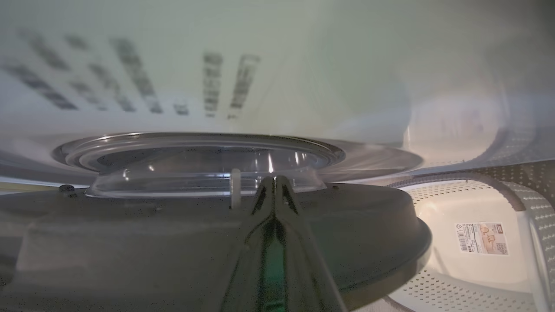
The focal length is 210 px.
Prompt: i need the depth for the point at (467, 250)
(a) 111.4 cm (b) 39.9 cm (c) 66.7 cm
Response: (b)

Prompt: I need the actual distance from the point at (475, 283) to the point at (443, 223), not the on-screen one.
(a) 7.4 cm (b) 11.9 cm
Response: (b)

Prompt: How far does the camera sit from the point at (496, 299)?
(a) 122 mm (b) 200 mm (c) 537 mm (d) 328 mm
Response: (d)

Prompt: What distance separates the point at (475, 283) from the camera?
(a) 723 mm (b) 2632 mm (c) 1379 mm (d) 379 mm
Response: (d)

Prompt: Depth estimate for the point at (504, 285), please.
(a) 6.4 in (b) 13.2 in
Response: (b)

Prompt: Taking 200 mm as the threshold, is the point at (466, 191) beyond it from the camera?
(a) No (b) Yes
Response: (b)

